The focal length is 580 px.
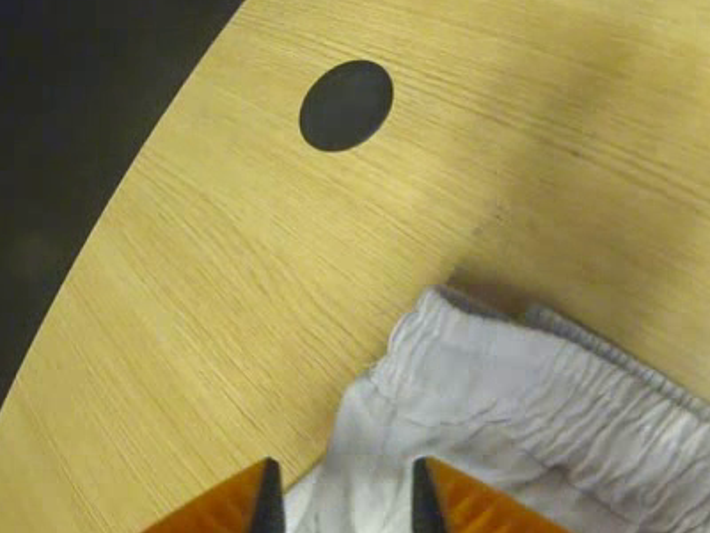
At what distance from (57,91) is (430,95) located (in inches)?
8.50

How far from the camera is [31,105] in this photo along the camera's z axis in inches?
11.04

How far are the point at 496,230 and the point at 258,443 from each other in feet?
0.521

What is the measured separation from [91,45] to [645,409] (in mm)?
351

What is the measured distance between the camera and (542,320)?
21.3 cm

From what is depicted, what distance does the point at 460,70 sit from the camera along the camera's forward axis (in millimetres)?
272

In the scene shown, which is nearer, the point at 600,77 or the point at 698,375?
the point at 698,375

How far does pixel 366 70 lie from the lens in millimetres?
301

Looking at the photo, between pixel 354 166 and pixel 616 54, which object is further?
pixel 354 166

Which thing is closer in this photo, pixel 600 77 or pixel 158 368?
pixel 600 77

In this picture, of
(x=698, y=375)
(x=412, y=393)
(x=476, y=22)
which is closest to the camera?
(x=698, y=375)

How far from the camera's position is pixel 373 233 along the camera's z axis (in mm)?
269

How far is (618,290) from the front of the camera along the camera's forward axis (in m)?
0.207

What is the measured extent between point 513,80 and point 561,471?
199 mm

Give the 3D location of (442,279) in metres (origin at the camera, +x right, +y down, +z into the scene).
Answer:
(0.038, 0.007, 0.245)

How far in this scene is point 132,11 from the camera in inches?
11.73

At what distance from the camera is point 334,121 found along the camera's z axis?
0.988 feet

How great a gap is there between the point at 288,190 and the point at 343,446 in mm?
155

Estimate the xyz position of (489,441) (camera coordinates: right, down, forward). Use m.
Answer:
(0.051, 0.076, 0.204)

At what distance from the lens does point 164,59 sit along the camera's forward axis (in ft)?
1.108

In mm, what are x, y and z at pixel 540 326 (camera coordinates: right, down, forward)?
(72, 27, 212)

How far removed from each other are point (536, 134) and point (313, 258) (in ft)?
0.417

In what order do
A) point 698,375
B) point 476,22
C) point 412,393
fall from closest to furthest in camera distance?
point 698,375
point 412,393
point 476,22
